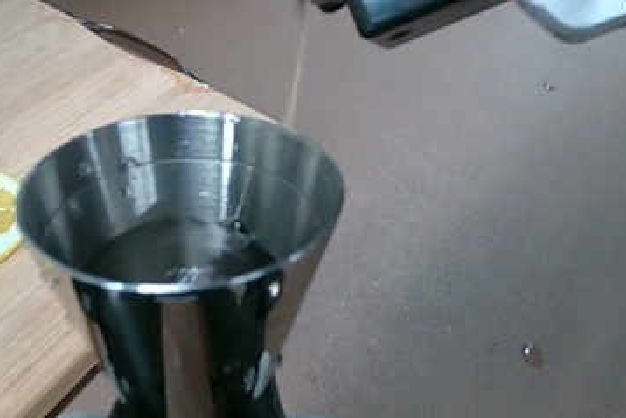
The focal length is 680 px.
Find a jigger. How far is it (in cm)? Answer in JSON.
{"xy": [184, 224], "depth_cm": 12.1}
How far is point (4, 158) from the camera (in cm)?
31.3
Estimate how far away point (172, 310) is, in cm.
8.5
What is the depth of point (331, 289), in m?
0.31
